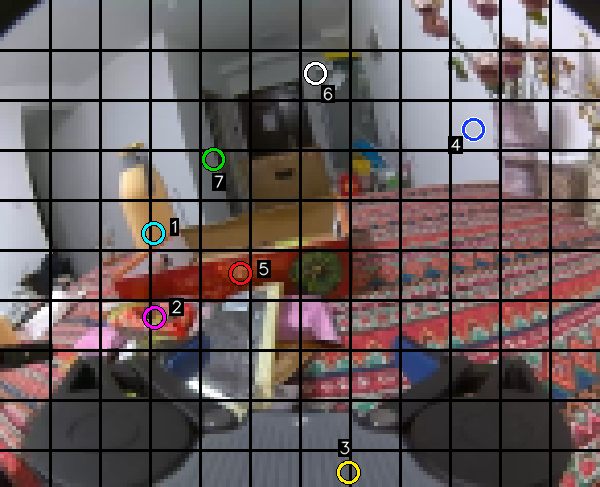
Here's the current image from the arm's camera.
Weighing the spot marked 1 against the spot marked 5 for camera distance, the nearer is the spot marked 5.
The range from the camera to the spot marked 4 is 33 inches.
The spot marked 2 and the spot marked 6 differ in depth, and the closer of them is the spot marked 2.
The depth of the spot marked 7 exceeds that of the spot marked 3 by 124 inches.
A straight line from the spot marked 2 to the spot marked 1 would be 21 inches long.
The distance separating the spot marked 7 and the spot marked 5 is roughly 132 inches.
